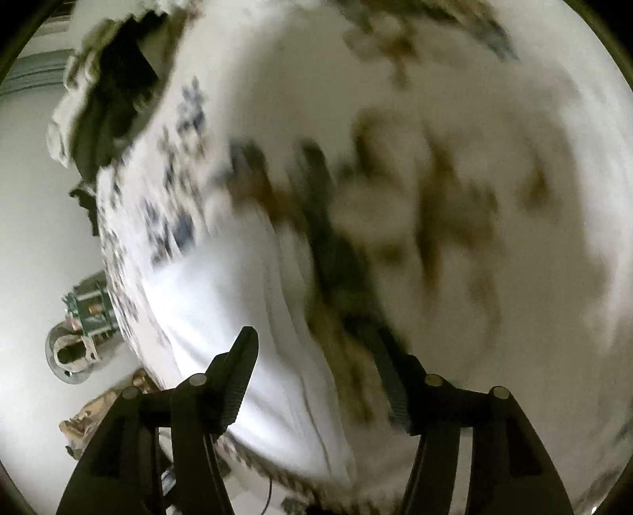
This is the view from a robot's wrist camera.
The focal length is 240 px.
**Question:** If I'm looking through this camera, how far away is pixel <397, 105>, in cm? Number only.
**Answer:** 8.3

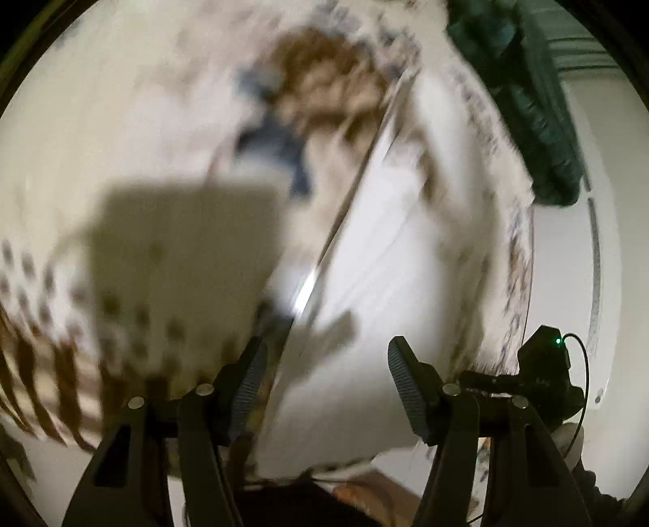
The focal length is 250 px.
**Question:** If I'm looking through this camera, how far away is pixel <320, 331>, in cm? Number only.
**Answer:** 15.8

